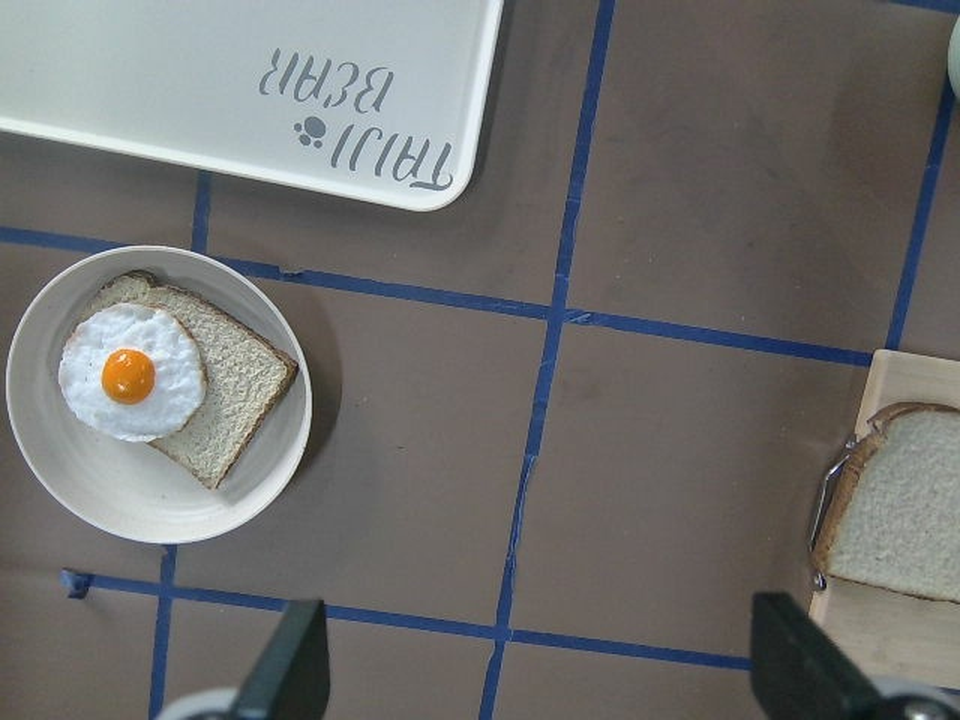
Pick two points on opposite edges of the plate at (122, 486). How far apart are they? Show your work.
Real span ≈ 20.0 cm
Edges: (159, 246), (159, 542)
Span in pixels = 542 - 246 = 296 px
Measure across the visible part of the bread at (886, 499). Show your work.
Real span ≈ 12.9 cm
Edges: (886, 408), (886, 587)
Span in pixels = 587 - 408 = 179 px
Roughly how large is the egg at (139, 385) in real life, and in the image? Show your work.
Real span ≈ 9.1 cm
Edges: (92, 315), (170, 432)
Span in pixels = √((170 - 92)² + (432 - 315)²) = 141 px
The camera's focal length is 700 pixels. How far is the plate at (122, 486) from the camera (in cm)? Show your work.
Distance from the camera = focal length · real span / span in pixels = 700 · 20.0 / 296 = 47.3 cm
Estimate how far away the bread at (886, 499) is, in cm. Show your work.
Distance from the camera = focal length · real span / span in pixels = 700 · 12.9 / 179 = 50.4 cm
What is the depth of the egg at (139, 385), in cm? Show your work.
Distance from the camera = focal length · real span / span in pixels = 700 · 9.1 / 141 = 45.2 cm
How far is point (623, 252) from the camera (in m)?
0.47
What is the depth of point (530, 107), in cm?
45.8
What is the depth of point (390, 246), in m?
0.47
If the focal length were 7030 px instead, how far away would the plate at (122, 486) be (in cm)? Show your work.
Distance from the camera = focal length · real span / span in pixels = 7030 · 20.0 / 296 = 475.0 cm
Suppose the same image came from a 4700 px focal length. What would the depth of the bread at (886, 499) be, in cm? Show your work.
Distance from the camera = focal length · real span / span in pixels = 4700 · 12.9 / 179 = 338.7 cm
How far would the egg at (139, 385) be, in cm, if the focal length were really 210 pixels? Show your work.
Distance from the camera = focal length · real span / span in pixels = 210 · 9.1 / 141 = 13.6 cm
